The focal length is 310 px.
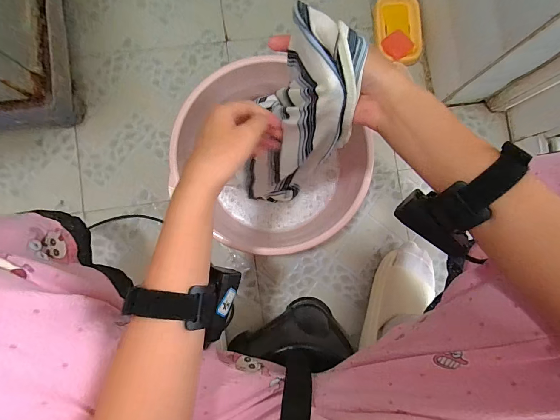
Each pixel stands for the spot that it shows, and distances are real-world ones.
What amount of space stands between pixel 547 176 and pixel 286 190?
38.1 cm

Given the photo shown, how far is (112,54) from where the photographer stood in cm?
62.1

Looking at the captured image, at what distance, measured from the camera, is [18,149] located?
0.60 m

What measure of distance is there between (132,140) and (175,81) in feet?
0.46

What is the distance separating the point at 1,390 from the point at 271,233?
1.359ft

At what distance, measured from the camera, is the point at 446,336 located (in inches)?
11.78

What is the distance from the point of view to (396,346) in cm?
34.1

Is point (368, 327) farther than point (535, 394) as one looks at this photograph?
Yes

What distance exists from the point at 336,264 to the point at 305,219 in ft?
0.34

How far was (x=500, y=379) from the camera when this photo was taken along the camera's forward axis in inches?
9.99

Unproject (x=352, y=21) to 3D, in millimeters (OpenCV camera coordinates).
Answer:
(148, -381, 617)

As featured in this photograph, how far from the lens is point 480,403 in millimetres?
258

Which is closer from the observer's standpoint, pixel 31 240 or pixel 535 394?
pixel 535 394

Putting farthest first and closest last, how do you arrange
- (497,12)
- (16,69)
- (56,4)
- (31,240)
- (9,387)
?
(56,4)
(16,69)
(497,12)
(31,240)
(9,387)

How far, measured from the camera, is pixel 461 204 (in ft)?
0.76

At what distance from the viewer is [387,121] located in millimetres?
271

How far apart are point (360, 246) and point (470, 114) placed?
348mm

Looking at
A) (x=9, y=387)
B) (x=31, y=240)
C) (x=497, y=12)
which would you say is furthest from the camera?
(x=497, y=12)

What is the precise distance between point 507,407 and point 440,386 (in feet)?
0.17

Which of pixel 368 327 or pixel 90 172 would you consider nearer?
pixel 368 327

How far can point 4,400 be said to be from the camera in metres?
0.21

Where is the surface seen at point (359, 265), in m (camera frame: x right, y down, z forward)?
(0.156, 0.108, 0.593)

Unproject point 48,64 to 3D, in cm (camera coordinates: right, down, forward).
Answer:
(-38.1, -24.0, 53.8)
